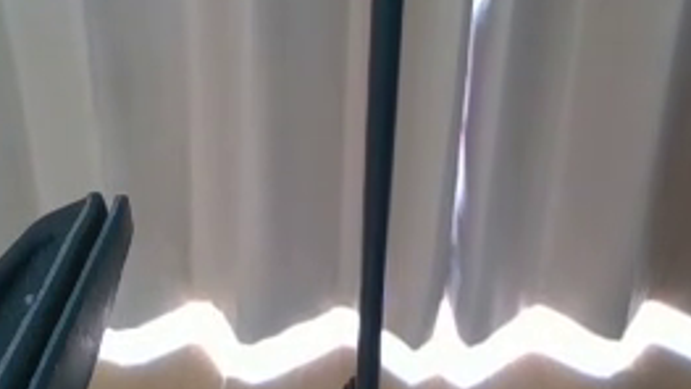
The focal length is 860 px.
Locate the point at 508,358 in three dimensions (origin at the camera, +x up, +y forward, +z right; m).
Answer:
(-0.210, 1.076, 0.207)

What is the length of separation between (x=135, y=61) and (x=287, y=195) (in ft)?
0.729

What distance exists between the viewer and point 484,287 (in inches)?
41.37

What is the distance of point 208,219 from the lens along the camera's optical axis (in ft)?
3.367

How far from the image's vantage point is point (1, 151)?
98.3cm

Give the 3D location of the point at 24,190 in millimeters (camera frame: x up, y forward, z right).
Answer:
(4, 1010, -376)

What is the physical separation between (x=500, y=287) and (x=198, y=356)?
1.283ft

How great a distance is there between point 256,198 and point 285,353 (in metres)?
0.211

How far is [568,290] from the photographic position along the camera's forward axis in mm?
1065

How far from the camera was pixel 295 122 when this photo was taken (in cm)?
94.5

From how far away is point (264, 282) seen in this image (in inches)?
41.68

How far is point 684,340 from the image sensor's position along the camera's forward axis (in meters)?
1.086

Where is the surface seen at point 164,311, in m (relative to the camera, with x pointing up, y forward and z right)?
(-0.153, 1.111, -0.237)

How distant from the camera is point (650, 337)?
3.580 ft

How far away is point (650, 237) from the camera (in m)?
1.025

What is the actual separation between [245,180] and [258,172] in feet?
0.064

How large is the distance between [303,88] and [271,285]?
0.885ft

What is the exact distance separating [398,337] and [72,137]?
464 millimetres
